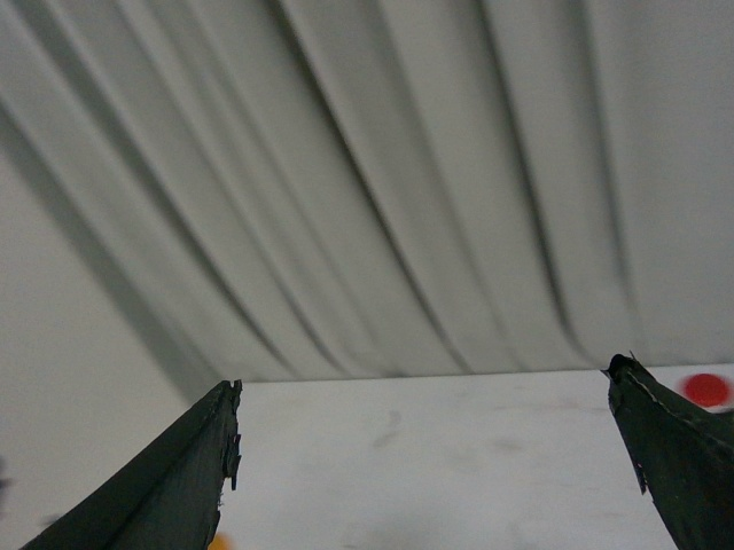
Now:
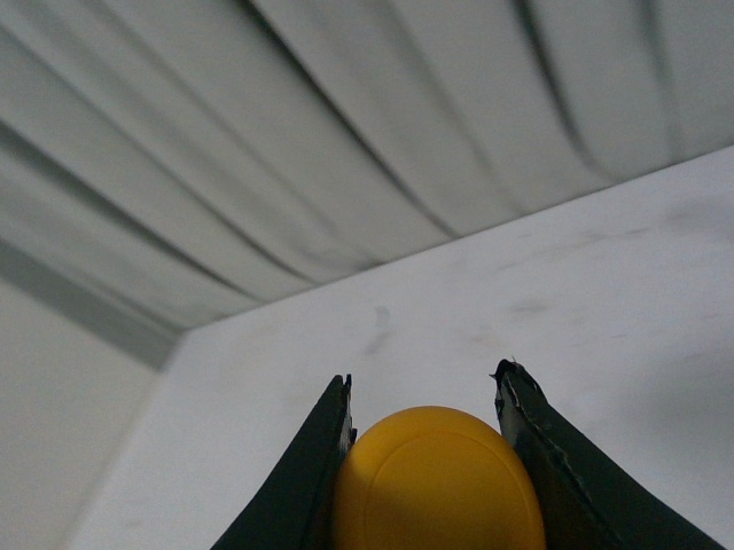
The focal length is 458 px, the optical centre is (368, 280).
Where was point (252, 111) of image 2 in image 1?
[343, 245]
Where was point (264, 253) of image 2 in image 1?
[314, 341]
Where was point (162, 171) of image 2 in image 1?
[263, 262]
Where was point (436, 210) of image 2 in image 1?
[457, 347]
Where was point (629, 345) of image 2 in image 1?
[570, 494]
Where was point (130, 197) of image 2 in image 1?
[231, 272]
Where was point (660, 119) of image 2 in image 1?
[630, 332]
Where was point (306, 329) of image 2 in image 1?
[329, 411]
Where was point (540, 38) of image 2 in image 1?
[549, 259]
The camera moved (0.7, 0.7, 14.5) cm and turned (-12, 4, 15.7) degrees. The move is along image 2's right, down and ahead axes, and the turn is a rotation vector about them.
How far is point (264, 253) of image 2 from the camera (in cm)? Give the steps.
Match in image 1: (314, 341)
Lens distortion: small
With the camera's turn undone = (314, 341) rotated by (12, -4, -15.7) degrees = (288, 263)
Disparity in x = 288 − 264 = 24 px
Pixels from centre = 288 − 368 = -80 px
Depth = (focal length × move right − pixels from centre × move ahead) / disparity = (458 × 0.7 − (-80) × 14.5) / 24 = (320.6 − (-1160)) / 24 = 1480.6 / 24 = 61.7 cm
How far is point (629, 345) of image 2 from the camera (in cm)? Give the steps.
Match in image 1: (570, 494)
Lens distortion: small
With the camera's turn undone = (570, 494) rotated by (12, -4, -15.7) degrees = (556, 331)
Disparity in x = 556 − 629 = -73 px
Pixels from centre = 556 − 368 = 188 px
Depth = (focal length × move right − pixels from centre × move ahead) / disparity = (458 × 0.7 − 188 × 14.5) / (-73) = (320.6 − 2726) / (-73) = -2405.4 / (-73) = 33.0 cm
